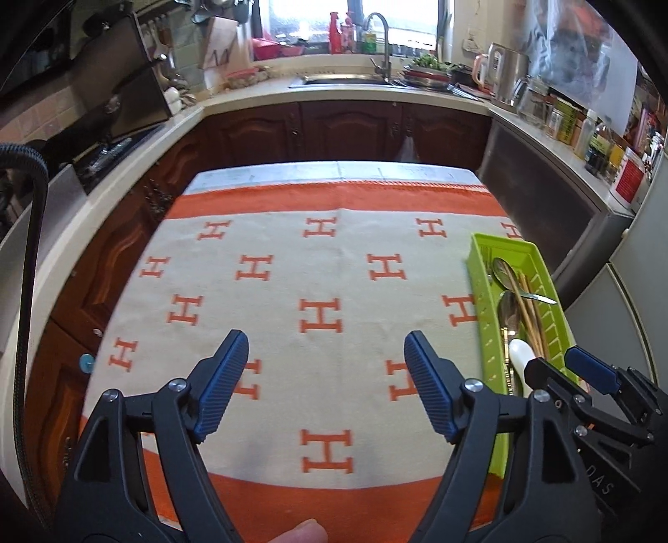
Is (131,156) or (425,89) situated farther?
(425,89)

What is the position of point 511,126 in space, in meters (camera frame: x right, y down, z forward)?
(0.634, -0.466, 0.622)

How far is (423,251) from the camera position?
0.350 metres

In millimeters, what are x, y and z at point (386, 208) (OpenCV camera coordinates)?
(100, -90, 417)

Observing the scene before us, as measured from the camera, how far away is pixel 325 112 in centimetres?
79.2

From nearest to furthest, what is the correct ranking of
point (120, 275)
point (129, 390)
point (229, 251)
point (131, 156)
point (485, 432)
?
point (485, 432) < point (129, 390) < point (229, 251) < point (120, 275) < point (131, 156)

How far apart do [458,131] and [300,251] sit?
88.7cm

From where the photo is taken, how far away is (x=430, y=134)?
847 mm

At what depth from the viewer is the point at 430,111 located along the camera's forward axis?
0.777m

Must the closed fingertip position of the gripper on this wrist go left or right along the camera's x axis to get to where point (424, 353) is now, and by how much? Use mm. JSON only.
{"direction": "right", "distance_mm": 40}

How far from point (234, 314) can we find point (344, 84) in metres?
0.915

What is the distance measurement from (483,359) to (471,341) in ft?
0.093

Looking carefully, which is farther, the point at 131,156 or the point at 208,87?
the point at 208,87

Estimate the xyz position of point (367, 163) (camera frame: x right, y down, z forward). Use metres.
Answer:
(0.089, -0.218, 0.537)

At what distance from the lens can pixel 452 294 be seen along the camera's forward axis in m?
0.299

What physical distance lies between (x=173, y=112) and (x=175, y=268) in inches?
28.38

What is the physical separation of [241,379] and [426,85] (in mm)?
1191

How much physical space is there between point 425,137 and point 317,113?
420 mm

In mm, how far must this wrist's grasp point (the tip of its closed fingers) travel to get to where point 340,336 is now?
145

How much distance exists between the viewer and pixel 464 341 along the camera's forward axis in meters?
0.254

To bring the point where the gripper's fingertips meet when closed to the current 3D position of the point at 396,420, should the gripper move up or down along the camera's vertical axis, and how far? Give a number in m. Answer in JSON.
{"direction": "down", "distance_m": 0.115}

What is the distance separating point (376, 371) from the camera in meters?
0.240

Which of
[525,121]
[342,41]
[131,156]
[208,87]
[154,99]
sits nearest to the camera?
[131,156]

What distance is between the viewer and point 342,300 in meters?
0.299

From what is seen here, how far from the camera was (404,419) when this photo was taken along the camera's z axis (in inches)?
8.00

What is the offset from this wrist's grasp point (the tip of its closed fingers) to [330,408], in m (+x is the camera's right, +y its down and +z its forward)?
(0.003, 0.104, 0.085)

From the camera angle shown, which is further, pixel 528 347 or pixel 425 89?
pixel 425 89
